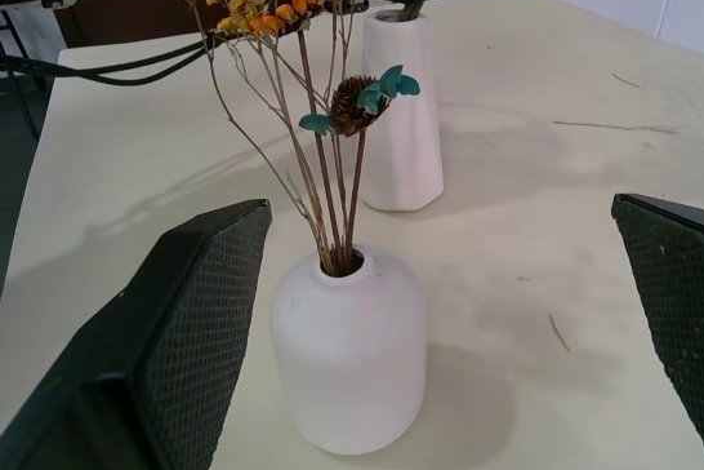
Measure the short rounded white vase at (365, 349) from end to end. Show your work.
Physical span ≈ 6.6 cm
Endpoints: (278, 364), (426, 339)
Apparent span = √((426 − 278)² + (364 − 339)²) = 150 px
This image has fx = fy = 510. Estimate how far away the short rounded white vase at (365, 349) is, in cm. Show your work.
Depth = focal length × physical span ÷ apparent span = 510 × 6.6 ÷ 150 = 22.4 cm
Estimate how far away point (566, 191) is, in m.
0.44
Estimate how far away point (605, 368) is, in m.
0.29
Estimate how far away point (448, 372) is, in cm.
29.0
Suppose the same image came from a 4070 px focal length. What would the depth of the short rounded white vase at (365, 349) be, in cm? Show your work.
Depth = focal length × physical span ÷ apparent span = 4070 × 6.6 ÷ 150 = 179.1 cm
